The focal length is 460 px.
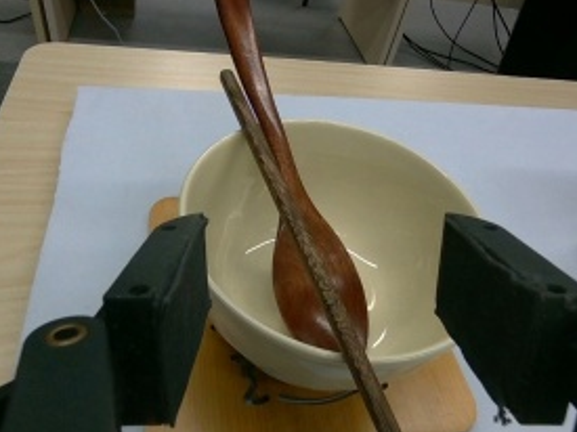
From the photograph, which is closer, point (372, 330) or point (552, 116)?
point (372, 330)

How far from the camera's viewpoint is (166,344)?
0.235 ft

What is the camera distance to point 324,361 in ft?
0.446

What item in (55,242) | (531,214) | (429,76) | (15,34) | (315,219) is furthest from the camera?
(15,34)

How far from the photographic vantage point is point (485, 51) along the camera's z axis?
2.160m

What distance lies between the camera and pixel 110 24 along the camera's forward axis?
1.720m

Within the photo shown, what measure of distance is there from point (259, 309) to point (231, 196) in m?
0.051

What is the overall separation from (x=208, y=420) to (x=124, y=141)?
7.20 inches

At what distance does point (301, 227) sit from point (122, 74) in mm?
286

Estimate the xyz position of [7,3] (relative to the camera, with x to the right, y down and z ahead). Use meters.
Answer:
(-1.070, -0.810, 1.709)

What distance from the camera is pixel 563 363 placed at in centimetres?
7.2

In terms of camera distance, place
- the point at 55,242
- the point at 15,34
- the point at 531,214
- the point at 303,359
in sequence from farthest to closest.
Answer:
the point at 15,34 > the point at 531,214 > the point at 55,242 > the point at 303,359

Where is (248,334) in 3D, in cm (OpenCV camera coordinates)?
(-1.2, 3.7, 14.2)

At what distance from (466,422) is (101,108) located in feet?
0.926

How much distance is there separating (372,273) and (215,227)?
0.267 ft

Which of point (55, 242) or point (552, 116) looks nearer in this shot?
point (55, 242)

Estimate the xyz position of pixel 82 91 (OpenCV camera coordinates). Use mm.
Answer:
(-144, -87, 316)

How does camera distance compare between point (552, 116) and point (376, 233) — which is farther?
point (552, 116)

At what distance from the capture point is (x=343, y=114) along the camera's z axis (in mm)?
351

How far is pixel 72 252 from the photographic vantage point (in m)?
0.223

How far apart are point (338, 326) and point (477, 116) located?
316 millimetres

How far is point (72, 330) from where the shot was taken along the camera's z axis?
0.067 meters

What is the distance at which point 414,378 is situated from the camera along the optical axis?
8.03 inches
